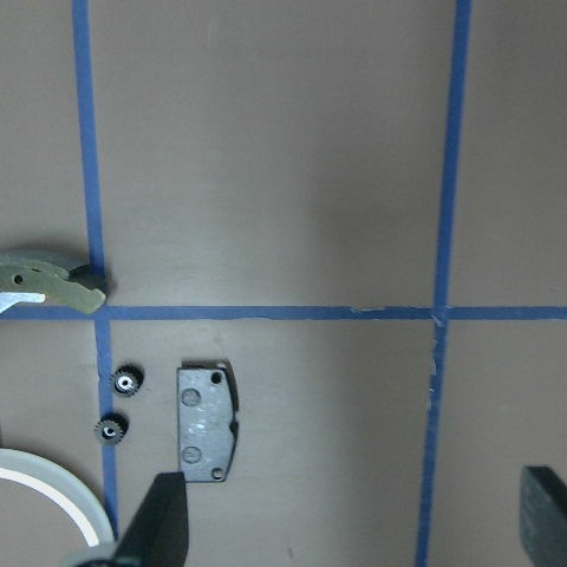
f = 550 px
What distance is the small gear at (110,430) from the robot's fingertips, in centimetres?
30.1 cm
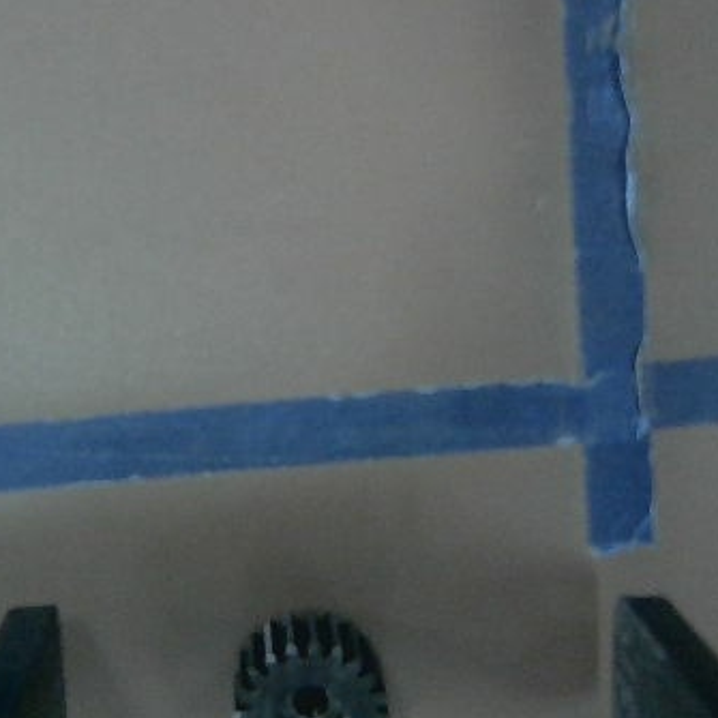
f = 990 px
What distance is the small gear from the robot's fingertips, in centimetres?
1.9 cm
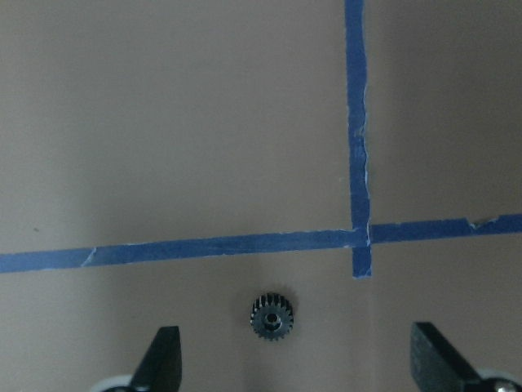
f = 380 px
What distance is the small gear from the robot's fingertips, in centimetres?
3.5 cm
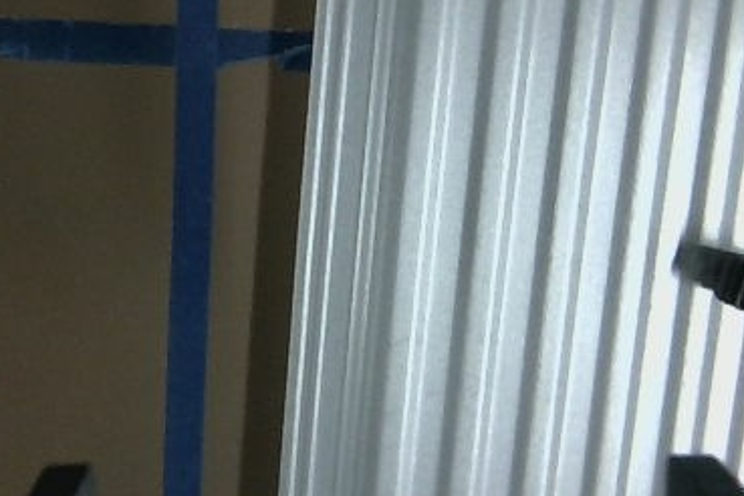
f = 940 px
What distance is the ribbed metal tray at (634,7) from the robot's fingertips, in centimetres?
13.7 cm
